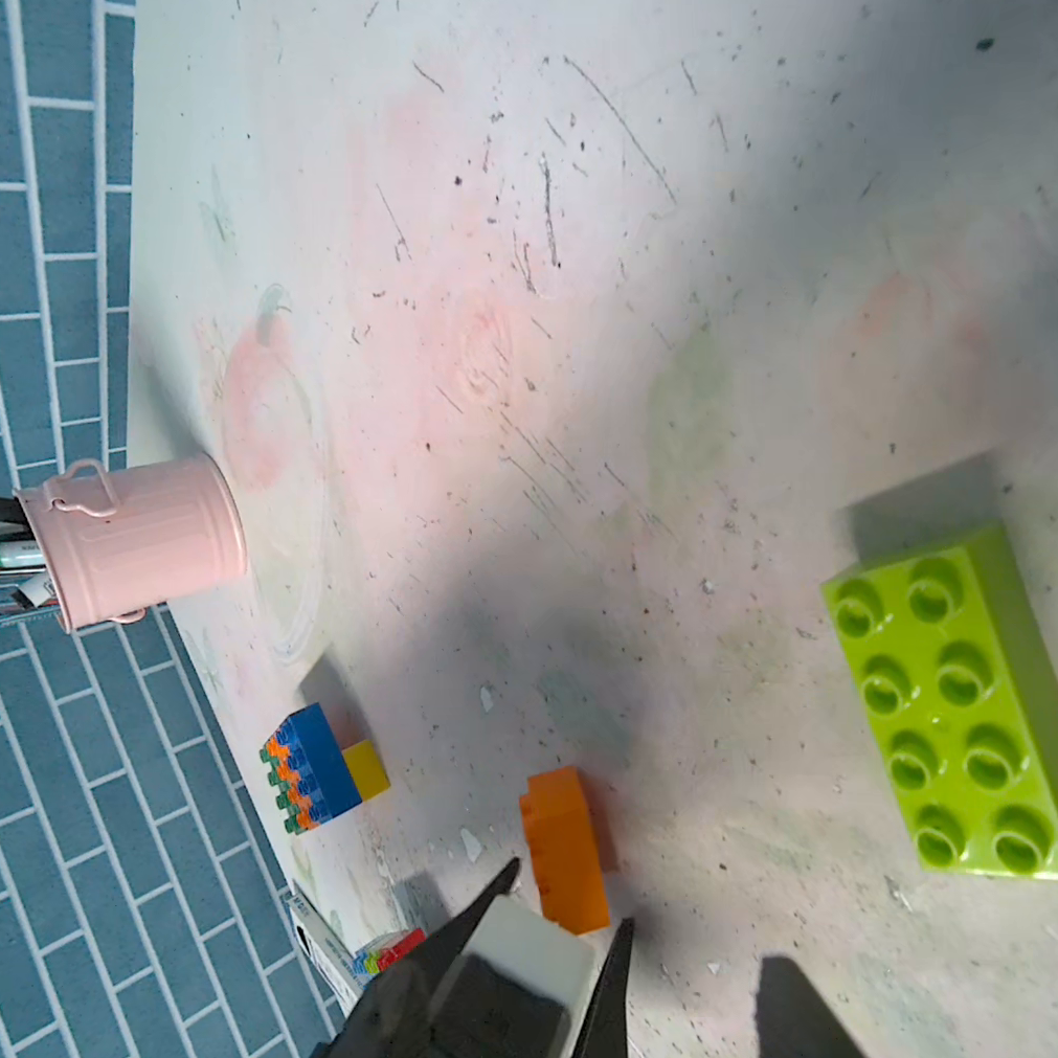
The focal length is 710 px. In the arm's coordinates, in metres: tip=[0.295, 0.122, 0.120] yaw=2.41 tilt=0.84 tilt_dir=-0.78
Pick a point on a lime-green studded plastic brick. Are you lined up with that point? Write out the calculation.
Lime-green studded plastic brick: at (937, 628)
Spot straight below the gripper: (899, 717)
Error right in the image ~ 0.003 m
Error up in the image ~ 0.022 m
Image right, in the arm's axes = (cos(yaw), sin(yaw)) = (cos(2.41), sin(2.41)) = (-0.744, 0.668)
Image up, in the arm's axes = (-sin(yaw), cos(yaw)) = (-0.668, -0.744)
Move = error right * image right + error up * image up = 0.003 * (-0.744, 0.668) + 0.022 * (-0.668, -0.744) = (-0.017, -0.014) m
Goal = tip + move = (0.295, 0.122) + (-0.017, -0.014) = (0.278, 0.108) m
Length of the move = sqrt((-0.017)**2 + (-0.014)**2) = 0.022 m
Lined up (within 0.02 m)? 0.022 >= 0.02, so no
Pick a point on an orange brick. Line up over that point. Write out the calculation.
Orange brick: at (554, 803)
Spot straight below the gripper: (899, 717)
Error right in the image ~ -0.121 m
Error up in the image ~ -0.102 m
Image right, in the arm's axes = (cos(yaw), sin(yaw)) = (cos(2.41), sin(2.41)) = (-0.744, 0.668)
Image up, in the arm's axes = (-sin(yaw), cos(yaw)) = (-0.668, -0.744)
Move = error right * image right + error up * image up = -0.121 * (-0.744, 0.668) + (-0.102) * (-0.668, -0.744) = (0.158, -0.005) m
Goal = tip + move = (0.295, 0.122) + (0.158, -0.005) = (0.453, 0.117) m
Length of the move = sqrt(0.158**2 + (-0.005)**2) = 0.158 m
Lined up to begin with (within 0.02 m)? 0.158 >= 0.02, so no
